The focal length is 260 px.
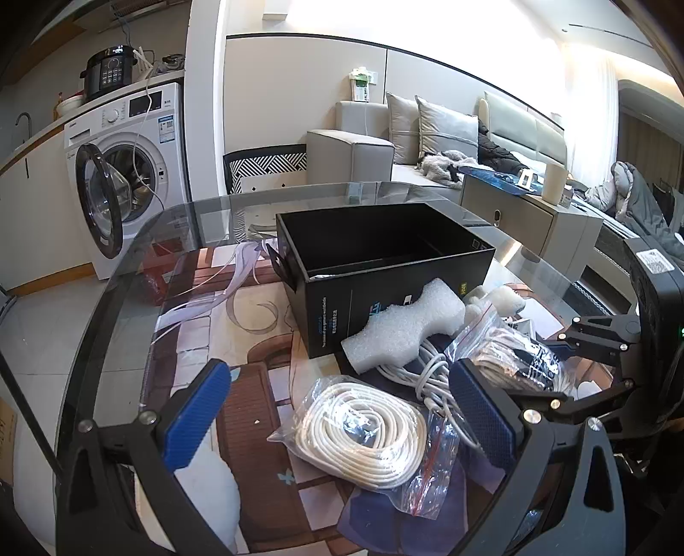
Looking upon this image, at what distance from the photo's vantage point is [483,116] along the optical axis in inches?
62.75

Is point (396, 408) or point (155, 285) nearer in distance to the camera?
point (396, 408)

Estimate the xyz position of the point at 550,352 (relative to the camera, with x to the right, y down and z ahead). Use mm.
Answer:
(173, 56, 159)

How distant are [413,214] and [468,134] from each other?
4.815 ft

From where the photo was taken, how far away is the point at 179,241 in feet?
1.171

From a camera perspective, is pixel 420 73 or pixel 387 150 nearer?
pixel 387 150

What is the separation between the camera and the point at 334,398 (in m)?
0.150

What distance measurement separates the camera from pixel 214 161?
93.3 cm

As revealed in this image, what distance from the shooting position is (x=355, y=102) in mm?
1325

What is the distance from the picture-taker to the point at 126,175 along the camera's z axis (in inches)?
30.03

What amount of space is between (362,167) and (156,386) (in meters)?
0.972

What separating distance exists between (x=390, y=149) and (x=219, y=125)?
2.737 feet

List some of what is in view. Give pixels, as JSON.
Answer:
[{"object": "open black box", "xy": [384, 261]}]

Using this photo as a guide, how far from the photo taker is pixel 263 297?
25.7 cm

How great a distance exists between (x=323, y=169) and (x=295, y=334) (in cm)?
118.9

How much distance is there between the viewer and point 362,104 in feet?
4.374

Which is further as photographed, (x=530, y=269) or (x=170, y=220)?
(x=170, y=220)

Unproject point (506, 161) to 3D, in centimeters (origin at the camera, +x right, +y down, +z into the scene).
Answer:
(110.5, -81.5, 134.7)
